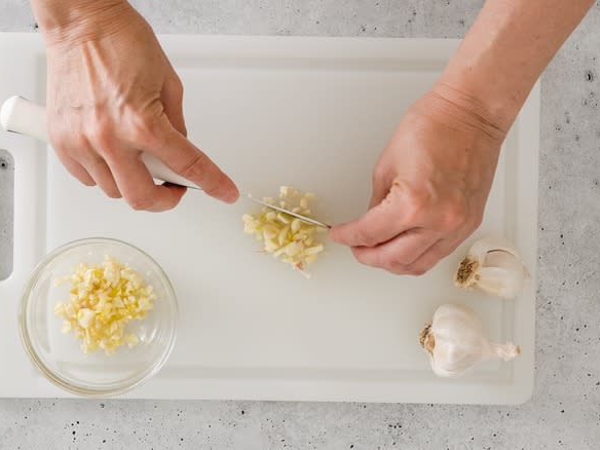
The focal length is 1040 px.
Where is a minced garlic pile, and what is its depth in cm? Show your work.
Location: (104, 304)
Opposite edges: (82, 350), (127, 266)
Apparent span = sqrt((127 - 82)^2 + (350 - 266)^2) = 95 px
True span: about 6.7 cm
Distance = focal length * true span / apparent span = 1040 * 6.7 / 95 = 73.3 cm
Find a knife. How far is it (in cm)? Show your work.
Location: (36, 126)
Opposite edges: (2, 108), (329, 225)
Apparent span = sqrt((329 - 2)^2 + (225 - 108)^2) = 347 px
True span: about 22.8 cm
Distance = focal length * true span / apparent span = 1040 * 22.8 / 347 = 68.3 cm
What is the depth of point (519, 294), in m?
0.77
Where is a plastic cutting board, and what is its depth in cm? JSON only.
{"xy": [211, 251], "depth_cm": 76.4}
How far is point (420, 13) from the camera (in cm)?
78.4
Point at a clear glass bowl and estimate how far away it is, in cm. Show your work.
Location: (67, 345)
Opposite edges: (26, 286), (163, 362)
Apparent span = sqrt((163 - 26)^2 + (362 - 286)^2) = 157 px
True span: about 11.5 cm
Distance = focal length * true span / apparent span = 1040 * 11.5 / 157 = 76.2 cm
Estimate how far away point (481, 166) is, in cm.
67.6
